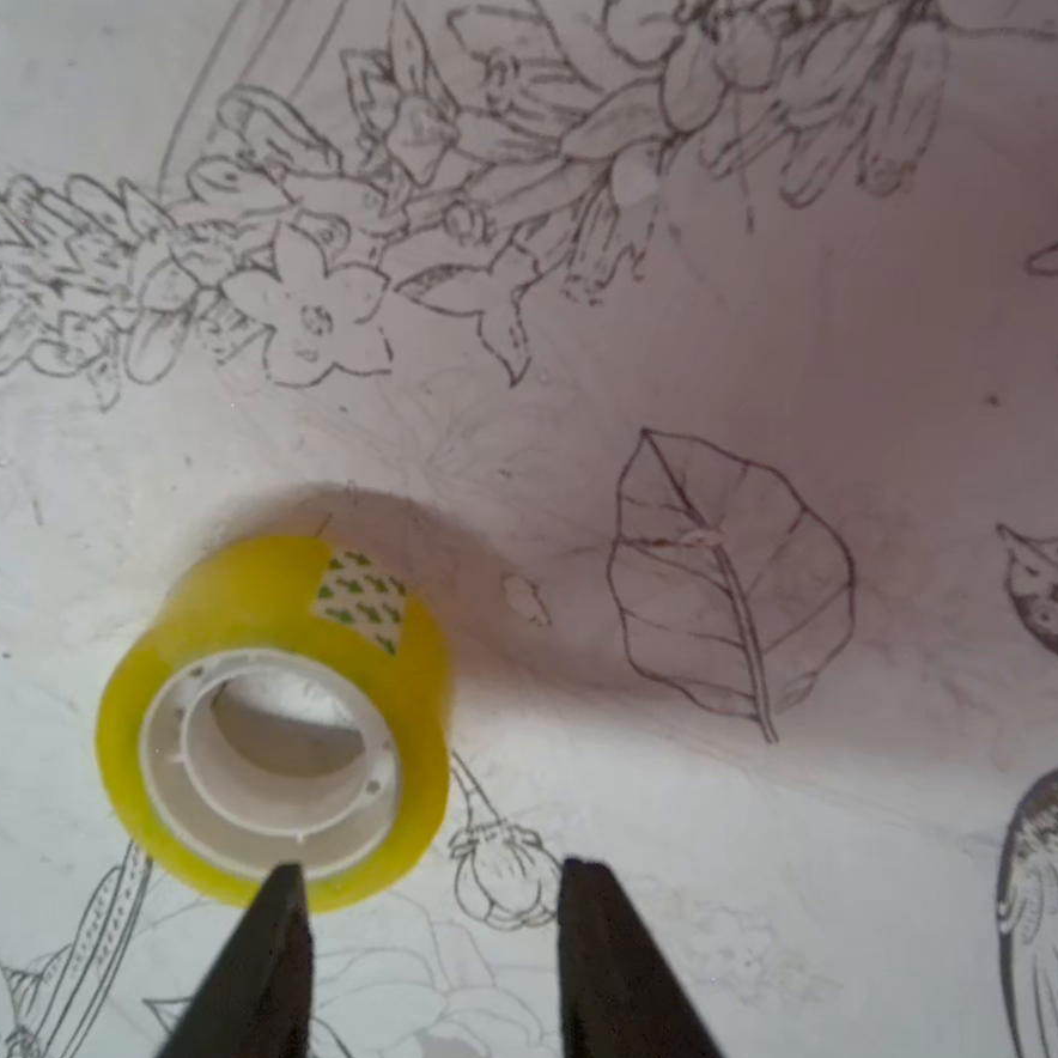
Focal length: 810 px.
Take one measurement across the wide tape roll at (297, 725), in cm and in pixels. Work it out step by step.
Actual size ≈ 4.6 cm
Edge pixels: (102, 705), (445, 734)
Size in the image = √((445 - 102)² + (734 - 705)²) = 344 px
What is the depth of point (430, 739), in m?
0.107
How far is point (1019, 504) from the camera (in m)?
0.108
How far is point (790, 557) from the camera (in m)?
0.113
